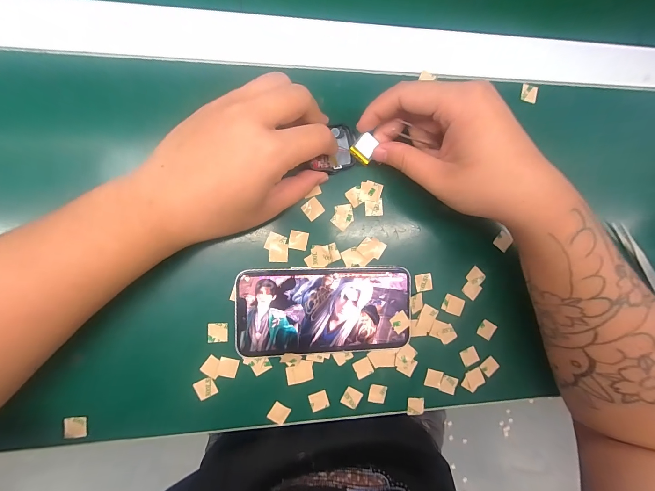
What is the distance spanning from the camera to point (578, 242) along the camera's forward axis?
0.193m

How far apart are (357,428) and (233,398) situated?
201mm

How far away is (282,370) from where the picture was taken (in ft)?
0.819

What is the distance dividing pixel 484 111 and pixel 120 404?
338 mm

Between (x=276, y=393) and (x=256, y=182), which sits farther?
(x=276, y=393)

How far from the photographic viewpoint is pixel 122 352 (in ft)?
0.778

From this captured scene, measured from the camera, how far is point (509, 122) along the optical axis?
0.187 metres

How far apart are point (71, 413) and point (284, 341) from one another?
0.170 metres

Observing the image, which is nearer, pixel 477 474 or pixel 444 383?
pixel 444 383

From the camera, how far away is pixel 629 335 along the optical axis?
205 millimetres

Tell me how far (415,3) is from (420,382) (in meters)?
1.169

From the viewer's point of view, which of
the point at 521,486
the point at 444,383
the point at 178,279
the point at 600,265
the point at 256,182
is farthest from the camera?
the point at 521,486

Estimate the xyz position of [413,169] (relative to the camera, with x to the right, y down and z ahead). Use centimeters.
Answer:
(6.3, -5.5, 21.6)

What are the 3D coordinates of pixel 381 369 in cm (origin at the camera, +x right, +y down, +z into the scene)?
(4.7, 10.9, 26.1)

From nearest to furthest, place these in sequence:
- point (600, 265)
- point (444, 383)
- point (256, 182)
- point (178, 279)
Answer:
1. point (256, 182)
2. point (600, 265)
3. point (178, 279)
4. point (444, 383)

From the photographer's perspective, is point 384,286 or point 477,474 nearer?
point 384,286

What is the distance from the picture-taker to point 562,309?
0.729 ft

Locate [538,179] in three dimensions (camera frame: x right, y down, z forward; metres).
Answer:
(0.137, -0.043, 0.194)

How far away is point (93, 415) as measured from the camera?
0.234m

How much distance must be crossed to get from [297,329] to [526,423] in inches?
49.48

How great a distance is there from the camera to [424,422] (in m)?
0.451

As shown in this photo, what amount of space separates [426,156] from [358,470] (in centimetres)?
25.9

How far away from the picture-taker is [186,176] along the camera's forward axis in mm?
178
